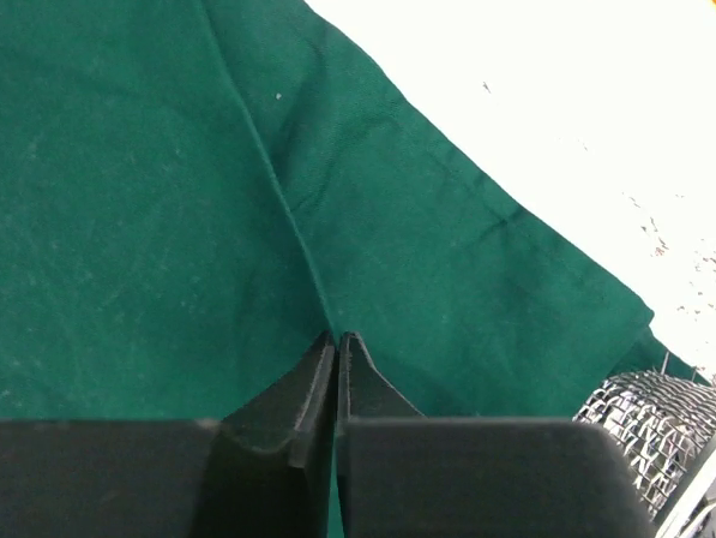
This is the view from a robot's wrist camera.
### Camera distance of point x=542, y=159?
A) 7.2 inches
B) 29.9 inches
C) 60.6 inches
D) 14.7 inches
A)

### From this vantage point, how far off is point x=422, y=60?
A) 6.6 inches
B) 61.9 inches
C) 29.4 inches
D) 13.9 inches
A)

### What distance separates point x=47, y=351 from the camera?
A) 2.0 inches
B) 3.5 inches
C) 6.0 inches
C)

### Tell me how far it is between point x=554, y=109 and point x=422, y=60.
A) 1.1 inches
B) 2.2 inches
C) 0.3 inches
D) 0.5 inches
B)

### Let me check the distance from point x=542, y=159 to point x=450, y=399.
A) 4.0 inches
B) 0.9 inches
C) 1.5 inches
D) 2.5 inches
A)

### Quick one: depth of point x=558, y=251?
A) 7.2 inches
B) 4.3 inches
A)

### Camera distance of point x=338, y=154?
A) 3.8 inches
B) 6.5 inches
B)

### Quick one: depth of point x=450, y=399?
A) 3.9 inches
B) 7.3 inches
B)

